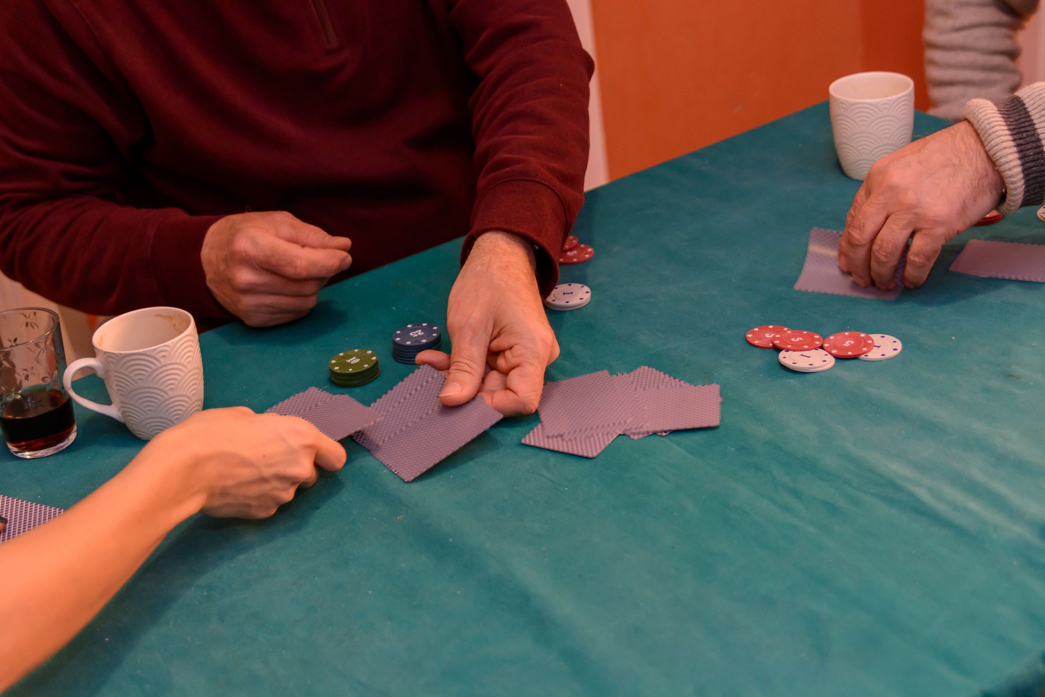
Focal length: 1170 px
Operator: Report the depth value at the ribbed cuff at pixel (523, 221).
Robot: From where the picture was taken, the ribbed cuff at pixel (523, 221) is about 953 millimetres away.
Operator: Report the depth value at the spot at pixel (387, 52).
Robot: From where the picture was taken, the spot at pixel (387, 52) is about 1140 millimetres away.
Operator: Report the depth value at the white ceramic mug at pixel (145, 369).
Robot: From where the picture was taken, the white ceramic mug at pixel (145, 369) is about 839 millimetres away.
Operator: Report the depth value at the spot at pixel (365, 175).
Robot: From where the picture was taken, the spot at pixel (365, 175) is about 1159 millimetres away.
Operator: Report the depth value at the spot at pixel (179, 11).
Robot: From where the picture was taken, the spot at pixel (179, 11) is about 1069 millimetres away.
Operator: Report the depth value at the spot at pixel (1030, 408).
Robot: From where the picture was taken, the spot at pixel (1030, 408) is about 771 millimetres away.
